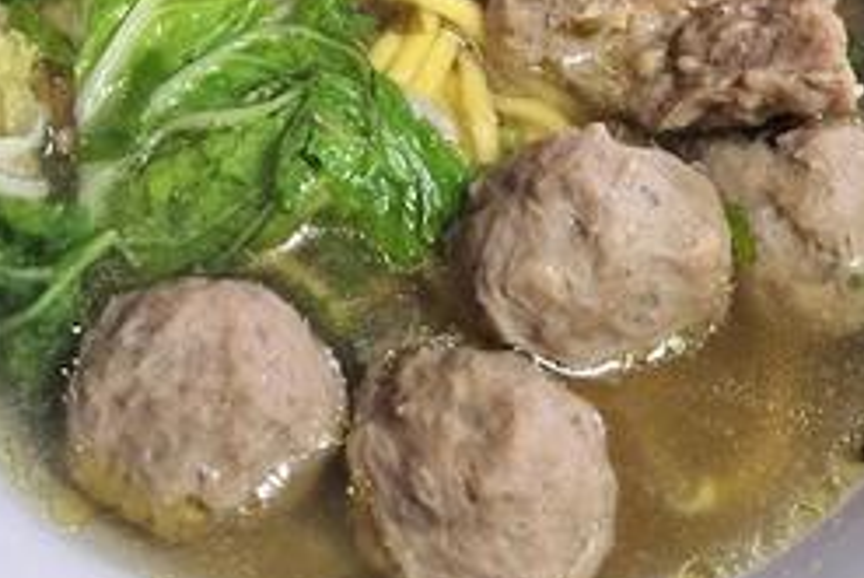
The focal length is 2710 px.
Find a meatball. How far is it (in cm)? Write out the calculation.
Location: (197, 404)
Edge pixels: (68, 464), (323, 348)
Apparent span = √((323 - 68)² + (464 - 348)²) = 280 px
Real span ≈ 3.9 cm
Depth = focal length × real span / apparent span = 2710 × 3.9 / 280 = 37.7 cm
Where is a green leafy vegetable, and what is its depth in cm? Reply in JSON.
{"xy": [187, 155], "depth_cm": 41.3}
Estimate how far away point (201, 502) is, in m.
0.368
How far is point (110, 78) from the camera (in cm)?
42.6
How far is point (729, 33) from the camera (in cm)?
41.5
